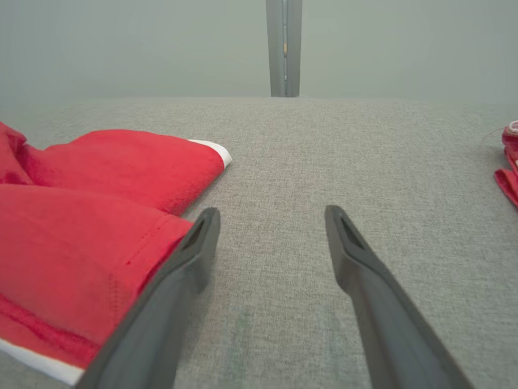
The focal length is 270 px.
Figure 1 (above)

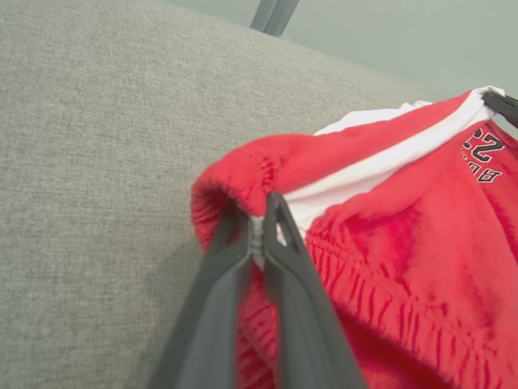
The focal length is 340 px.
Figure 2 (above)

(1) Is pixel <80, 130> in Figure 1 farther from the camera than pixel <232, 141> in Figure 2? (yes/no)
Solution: yes
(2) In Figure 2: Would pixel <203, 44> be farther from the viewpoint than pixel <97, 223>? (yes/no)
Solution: yes
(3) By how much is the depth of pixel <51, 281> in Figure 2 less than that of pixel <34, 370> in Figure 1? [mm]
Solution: 30mm
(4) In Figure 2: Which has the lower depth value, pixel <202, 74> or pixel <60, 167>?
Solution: pixel <60, 167>
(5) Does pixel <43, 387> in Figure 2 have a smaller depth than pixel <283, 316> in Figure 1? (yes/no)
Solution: yes
